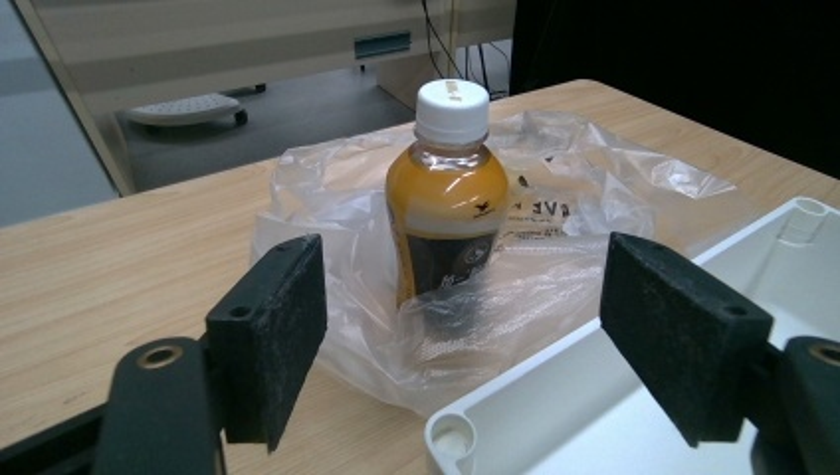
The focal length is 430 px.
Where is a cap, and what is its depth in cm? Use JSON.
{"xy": [452, 101], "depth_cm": 16.8}
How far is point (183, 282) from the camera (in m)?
0.316
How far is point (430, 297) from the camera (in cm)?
19.4
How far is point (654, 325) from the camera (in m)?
0.083
